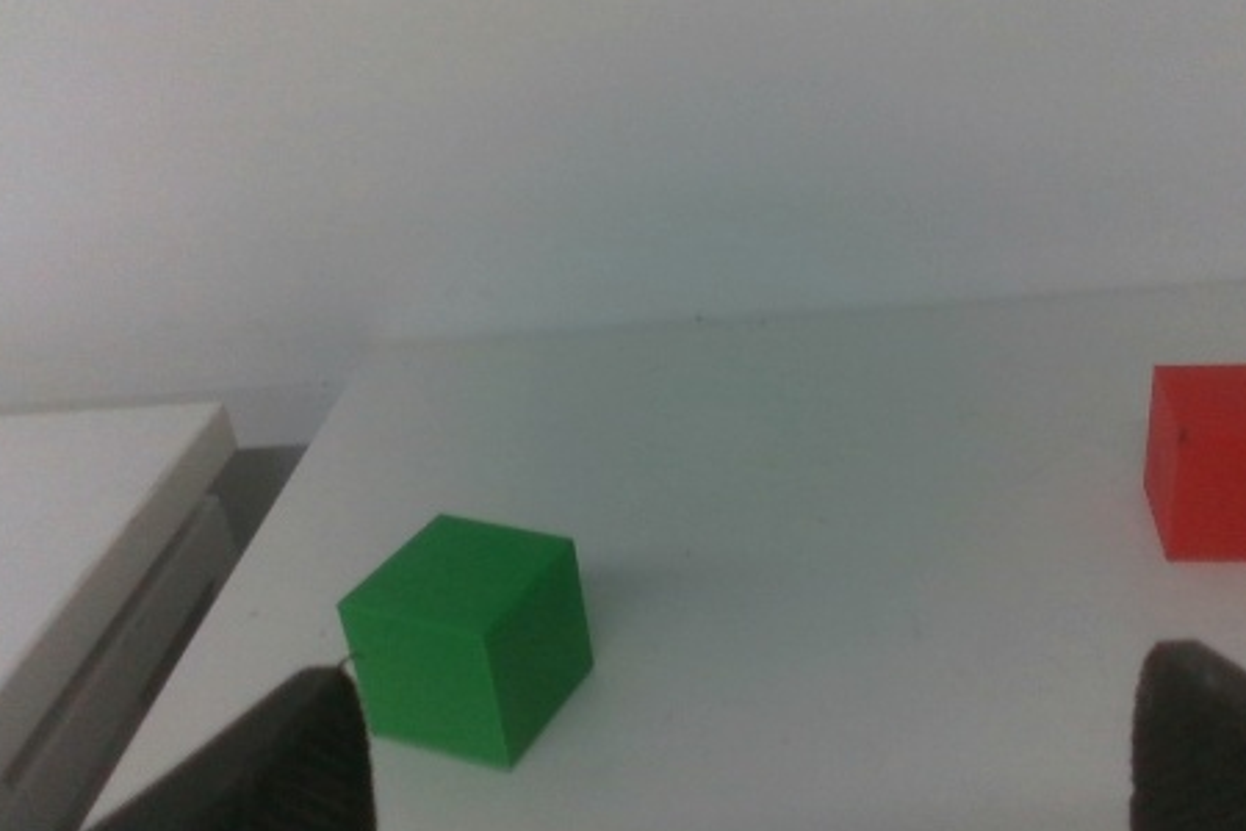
If this photo were flipped top-to-bottom, which side of the green cube at (x=463, y=616) would the red cube at (x=1244, y=425) be on: right or left?
[a] right
[b] left
=> a
Taking x as the pixel column, increasing rightward, which object would argmin over x return: the green cube at (x=463, y=616) or the red cube at (x=1244, y=425)?
[a] the green cube
[b] the red cube
=> a
